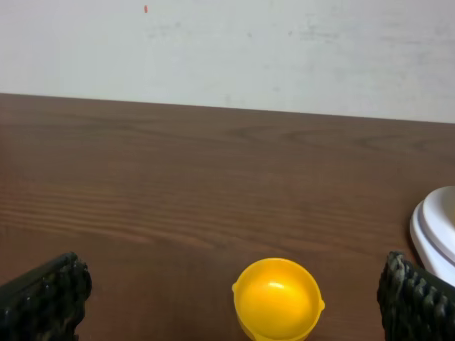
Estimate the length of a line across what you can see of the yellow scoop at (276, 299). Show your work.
Physical span: about 6.5 cm
Endpoints: (234, 299), (321, 299)
Span in pixels = 321 - 234 = 87 px
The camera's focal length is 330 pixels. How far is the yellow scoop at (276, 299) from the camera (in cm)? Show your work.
Distance = focal length * physical span / span in pixels = 330 * 6.5 / 87 = 24.7 cm
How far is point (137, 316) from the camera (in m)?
0.253
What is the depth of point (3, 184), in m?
0.390
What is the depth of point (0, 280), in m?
0.275
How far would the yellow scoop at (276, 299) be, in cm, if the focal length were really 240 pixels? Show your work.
Distance = focal length * physical span / span in pixels = 240 * 6.5 / 87 = 17.9 cm
